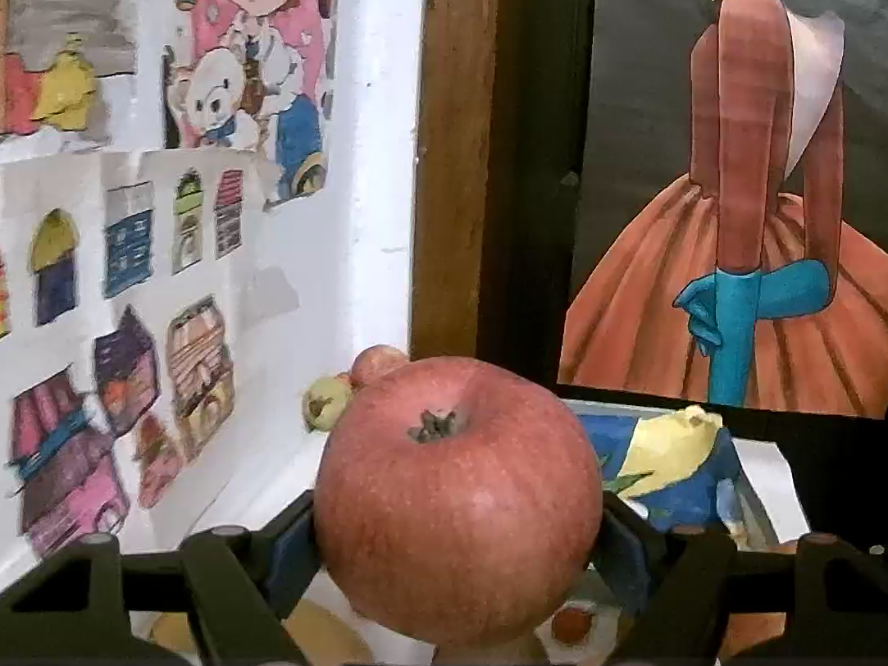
[request] Is the red apple more than 4.8 inches wide, edge to edge?
[reply] No
[request] what depth is the red apple at
[reply] I'd estimate 4.2 inches.
